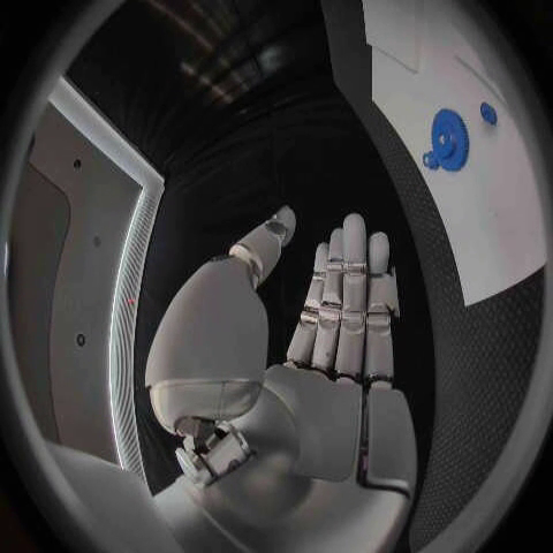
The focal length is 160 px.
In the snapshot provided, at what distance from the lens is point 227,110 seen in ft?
3.359

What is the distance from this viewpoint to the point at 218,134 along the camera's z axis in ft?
3.969

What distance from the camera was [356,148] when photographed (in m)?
0.700

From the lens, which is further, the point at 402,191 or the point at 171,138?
the point at 171,138

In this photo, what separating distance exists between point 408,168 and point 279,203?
0.665m

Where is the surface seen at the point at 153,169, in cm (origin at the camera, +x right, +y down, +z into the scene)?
(-150.2, -102.7, 134.8)

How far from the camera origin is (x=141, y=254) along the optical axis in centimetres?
126.7

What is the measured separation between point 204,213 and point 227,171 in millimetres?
313

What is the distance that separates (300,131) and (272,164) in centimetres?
27.6

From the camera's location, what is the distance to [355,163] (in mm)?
688

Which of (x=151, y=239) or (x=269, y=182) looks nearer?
(x=269, y=182)

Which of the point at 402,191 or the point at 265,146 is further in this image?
the point at 265,146

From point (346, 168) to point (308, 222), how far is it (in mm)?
326

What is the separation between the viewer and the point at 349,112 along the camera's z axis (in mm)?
755

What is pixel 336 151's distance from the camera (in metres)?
0.743

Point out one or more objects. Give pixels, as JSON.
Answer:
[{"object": "gear", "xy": [447, 141]}, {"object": "board", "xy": [484, 220]}]

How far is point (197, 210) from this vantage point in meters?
1.082

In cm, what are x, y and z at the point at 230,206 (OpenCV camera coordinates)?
(-31.1, -36.2, 94.5)
